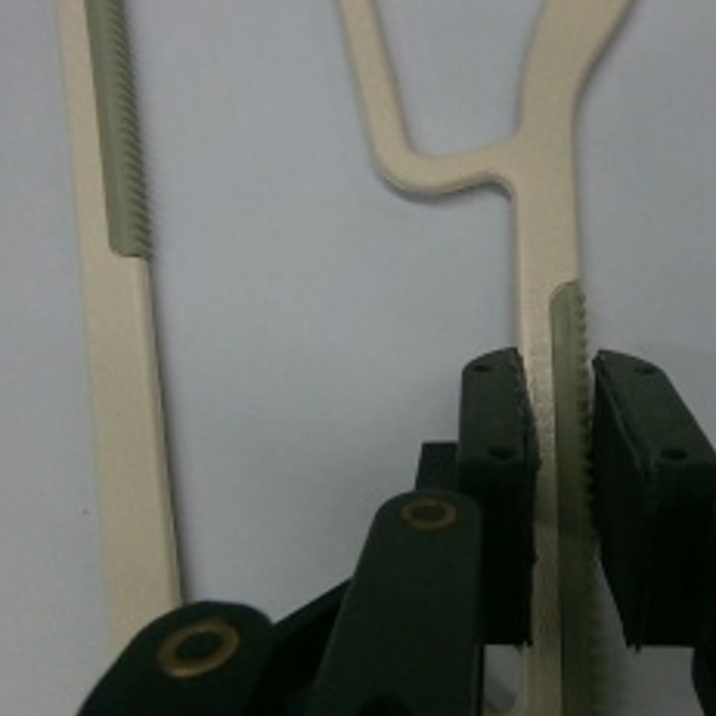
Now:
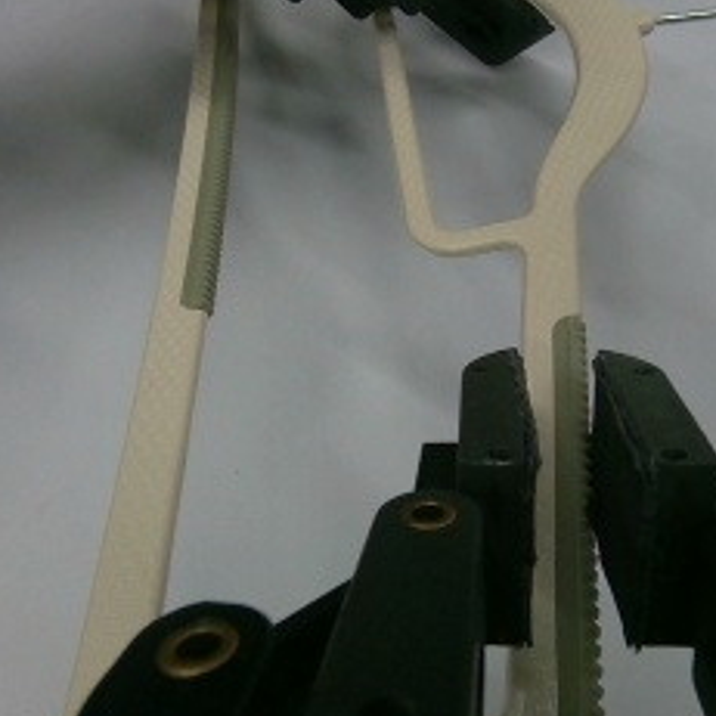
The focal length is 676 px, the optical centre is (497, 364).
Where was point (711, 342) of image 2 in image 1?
out of view
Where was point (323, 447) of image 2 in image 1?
[207, 455]
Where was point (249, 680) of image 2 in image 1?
on the gripper
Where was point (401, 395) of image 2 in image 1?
[322, 352]
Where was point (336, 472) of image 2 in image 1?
[233, 494]
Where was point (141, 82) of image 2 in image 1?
out of view
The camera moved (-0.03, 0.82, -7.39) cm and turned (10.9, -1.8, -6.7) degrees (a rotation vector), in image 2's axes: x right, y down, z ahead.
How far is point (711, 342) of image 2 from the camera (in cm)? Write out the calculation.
In image 1: out of view, so can't triangulate
Estimated depth ≈ 19.1 cm
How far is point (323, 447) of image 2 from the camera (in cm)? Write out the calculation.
In image 1: (207, 455)
Lens distortion: small
With the camera's turn undone = (207, 455) rotated by (-10.9, 1.8, 6.7) degrees = (204, 554)
Disparity in x = 204 - 323 = -119 px
Pixels from centre = 204 - 497 = -293 px
Depth = (focal length · move right - pixels from centre · move ahead) / disparity = (676 · (-0.03) - (-293) · (-7.39)) / (-119) = (-20.28 - 2165.27) / (-119) = -2185.55 / (-119) = 18.4 cm
